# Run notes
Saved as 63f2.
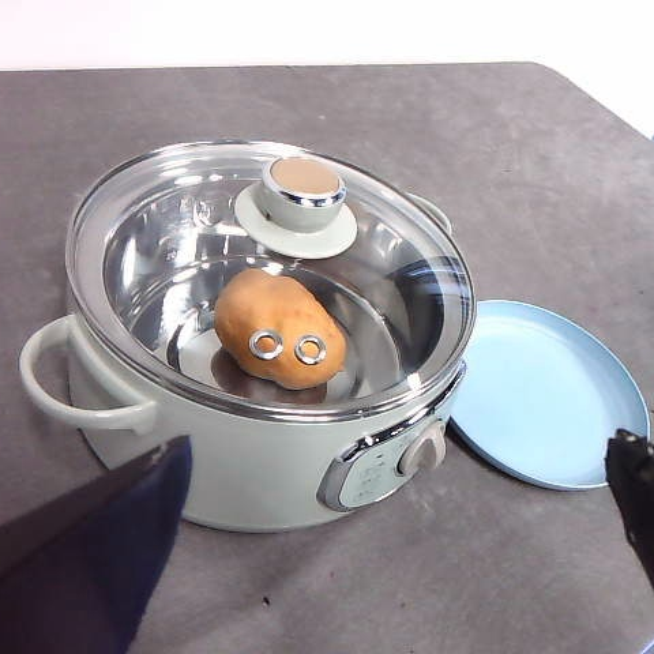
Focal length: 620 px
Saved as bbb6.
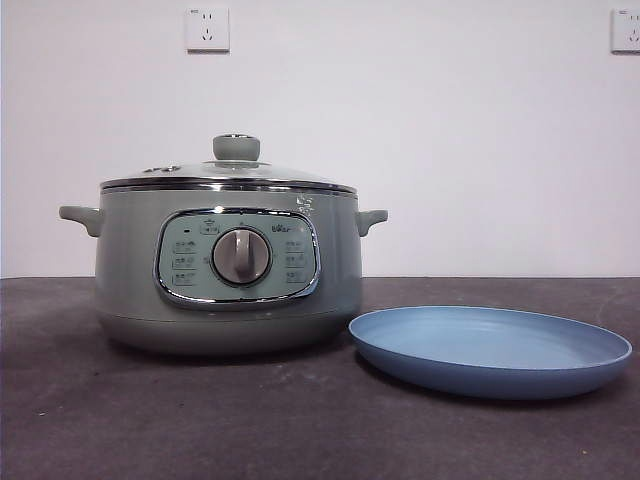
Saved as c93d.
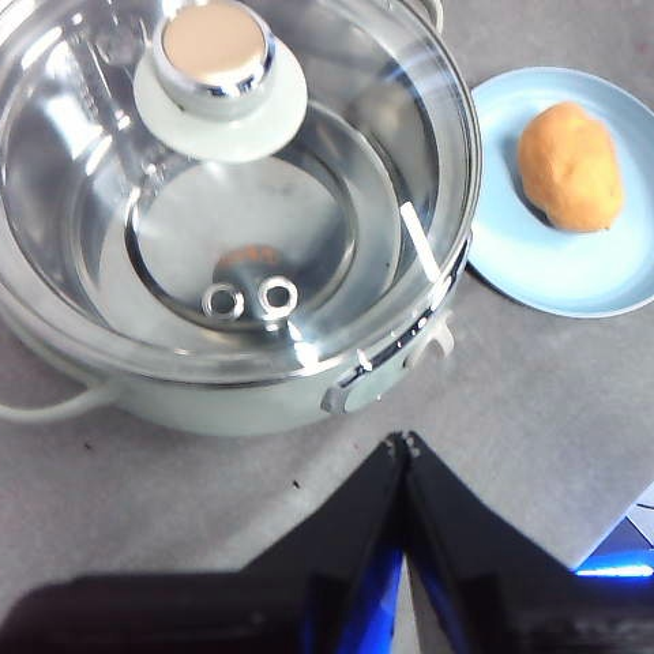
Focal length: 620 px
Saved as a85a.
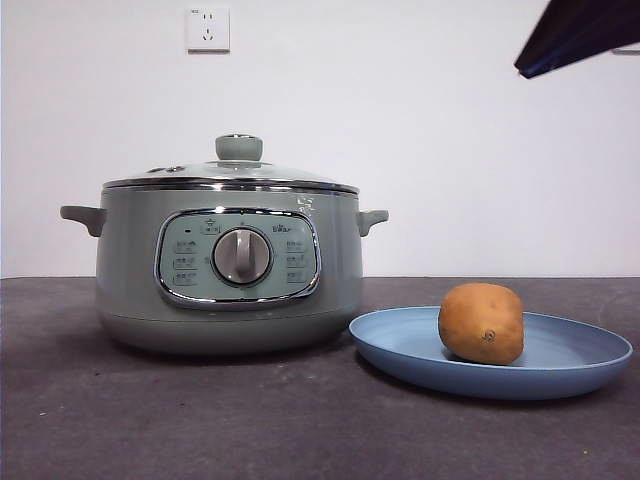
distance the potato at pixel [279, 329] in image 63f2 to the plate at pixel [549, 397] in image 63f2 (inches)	10.6
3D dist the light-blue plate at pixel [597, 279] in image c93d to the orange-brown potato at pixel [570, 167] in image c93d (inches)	3.4
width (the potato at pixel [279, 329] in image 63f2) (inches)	3.6
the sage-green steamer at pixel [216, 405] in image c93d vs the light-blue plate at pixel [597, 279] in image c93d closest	sage-green steamer
